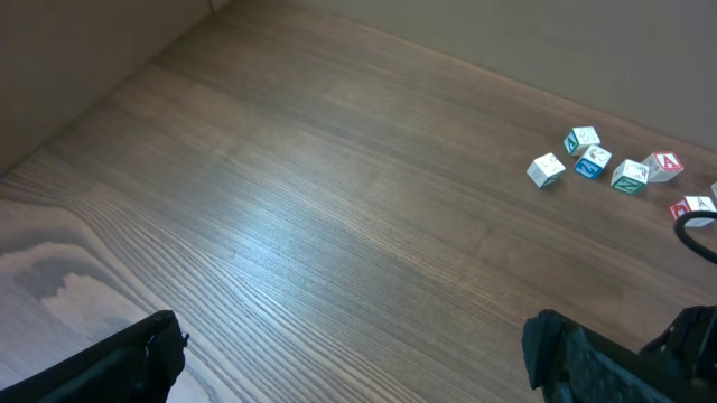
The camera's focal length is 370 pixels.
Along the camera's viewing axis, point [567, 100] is 23.2 inches out.
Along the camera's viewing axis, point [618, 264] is 17.7 inches out.
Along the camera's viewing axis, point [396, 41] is 26.0 inches out.
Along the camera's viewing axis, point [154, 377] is 3.3 inches out.
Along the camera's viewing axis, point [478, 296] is 16.9 inches out.
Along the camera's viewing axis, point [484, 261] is 17.8 inches out.
